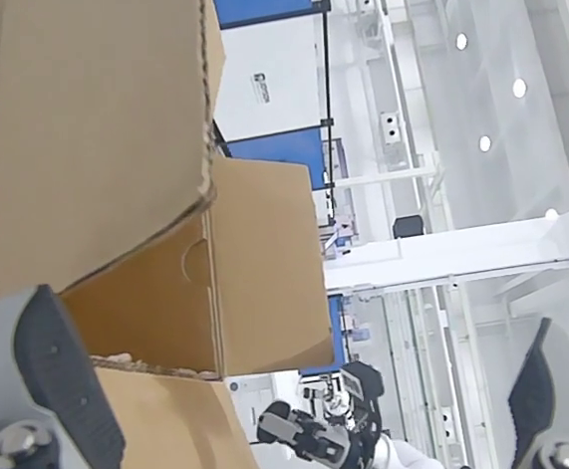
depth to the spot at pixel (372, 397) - 61 centimetres
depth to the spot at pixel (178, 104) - 10 centimetres
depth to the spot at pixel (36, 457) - 7 centimetres
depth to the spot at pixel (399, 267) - 592 centimetres
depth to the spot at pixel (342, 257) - 632 centimetres
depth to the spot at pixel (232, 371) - 45 centimetres
